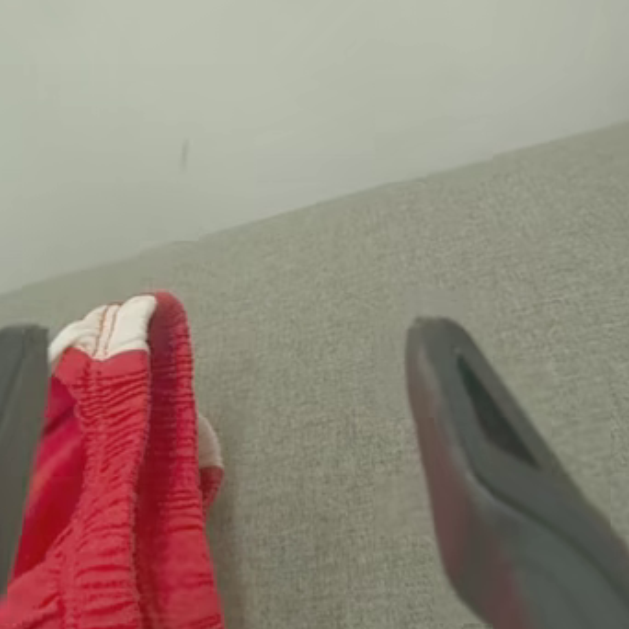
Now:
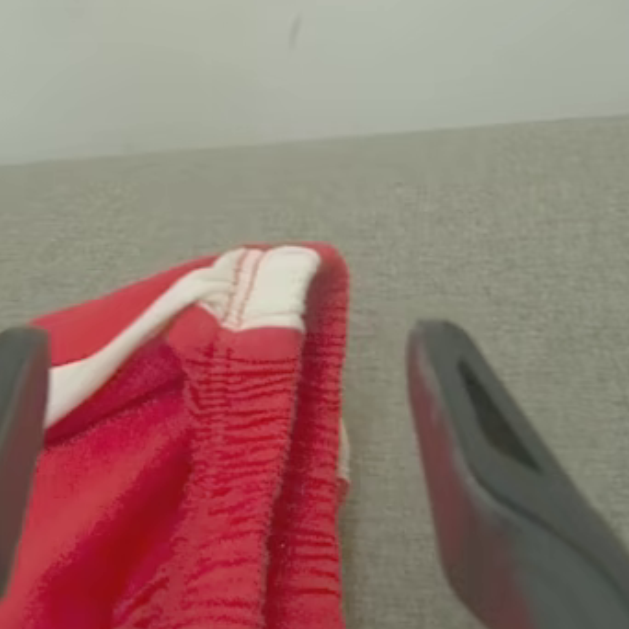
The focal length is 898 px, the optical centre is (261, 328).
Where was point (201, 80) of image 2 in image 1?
[111, 204]
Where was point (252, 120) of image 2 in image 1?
[162, 230]
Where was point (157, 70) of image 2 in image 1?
[72, 203]
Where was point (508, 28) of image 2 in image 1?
[359, 114]
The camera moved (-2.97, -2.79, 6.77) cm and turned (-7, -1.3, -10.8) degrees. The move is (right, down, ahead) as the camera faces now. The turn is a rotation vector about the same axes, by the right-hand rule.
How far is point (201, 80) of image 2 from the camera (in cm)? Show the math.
Same point in image 1: (111, 204)
Lens distortion: small
With the camera's turn undone = (111, 204) rotated by (7, 1.3, 10.8) degrees = (165, 66)
Shift in x = 165 − 201 = -36 px
Pixels from centre = 165 − 261 = -96 px
Depth = (focal length × move right − pixels from centre × move ahead) ÷ shift = (898 × (-2.97) − (-96) × 6.77) ÷ (-36) = (-2667.06 − (-649.92)) ÷ (-36) = -2017.14 ÷ (-36) = 56.0 cm
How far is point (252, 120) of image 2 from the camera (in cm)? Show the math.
Same point in image 1: (162, 230)
Lens distortion: small
With the camera's turn undone = (162, 230) rotated by (7, 1.3, 10.8) degrees = (211, 102)
Shift in x = 211 − 252 = -41 px
Pixels from centre = 211 − 261 = -50 px
Depth = (focal length × move right − pixels from centre × move ahead) ÷ shift = (898 × (-2.97) − (-50) × 6.77) ÷ (-41) = (-2667.06 − (-338.5)) ÷ (-41) = -2328.56 ÷ (-41) = 56.8 cm
